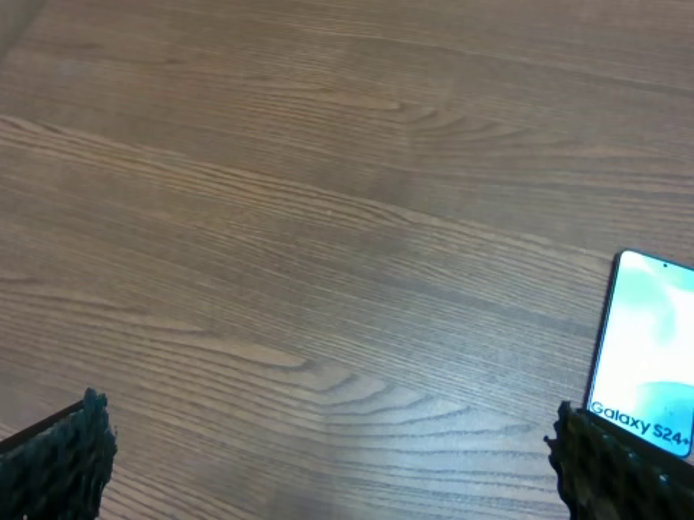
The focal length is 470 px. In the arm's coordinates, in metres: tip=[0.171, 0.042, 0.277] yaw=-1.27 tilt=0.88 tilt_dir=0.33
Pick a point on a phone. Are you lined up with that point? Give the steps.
Phone: pixel (655, 324)
Where the gripper would land if it went straight down: (344, 457)
Error right in the image: about 0.252 m
Error up in the image: about 0.102 m
Image right, in the arm's axes = (cos(yaw), sin(yaw)) = (cos(-1.27), sin(-1.27)) = (0.296, -0.955)
Image up, in the arm's axes = (-sin(yaw), cos(yaw)) = (0.955, 0.296)
Move = error right * image right + error up * image up = 0.252 * (0.296, -0.955) + 0.102 * (0.955, 0.296) = (0.172, -0.210) m
Goal = tip + move = (0.171, 0.042) + (0.172, -0.210) = (0.343, -0.168) m
Length of the move = sqrt(0.172^2 + (-0.210)^2) = 0.271 m
Lined up (within 0.02 m)? 0.271 >= 0.02, so no
